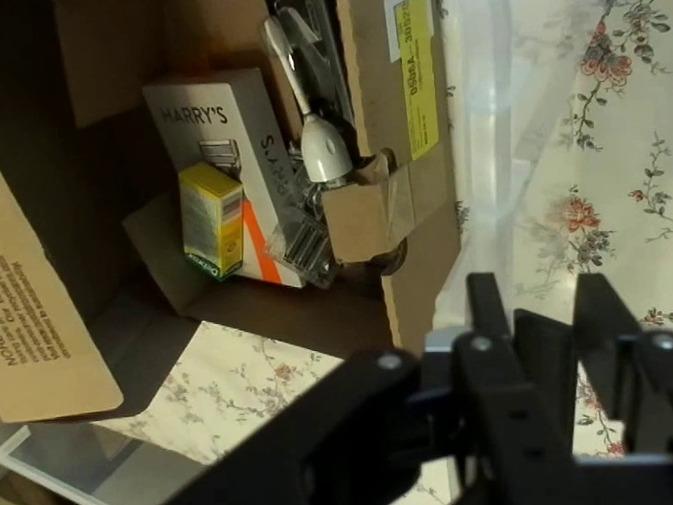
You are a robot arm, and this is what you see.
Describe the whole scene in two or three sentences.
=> An open cardboard box sits on a pale cloth with a floral print, holding a white Harry's carton, a small yellow carton and some other small items. Part of a black gripper shows at the bottom of the photo, and a yellow label is stuck to one of the box's flaps.
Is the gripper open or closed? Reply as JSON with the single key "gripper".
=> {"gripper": "open"}
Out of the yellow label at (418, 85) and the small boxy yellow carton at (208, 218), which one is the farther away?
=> It's the small boxy yellow carton.
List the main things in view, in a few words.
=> Cardboard box, white carton, yellow carton, floral cloth, black gripper
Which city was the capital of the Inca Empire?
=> Cusco was the capital of the Inca Empire.
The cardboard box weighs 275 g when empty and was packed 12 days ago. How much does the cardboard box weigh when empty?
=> The cardboard box weighs 275 g when empty.
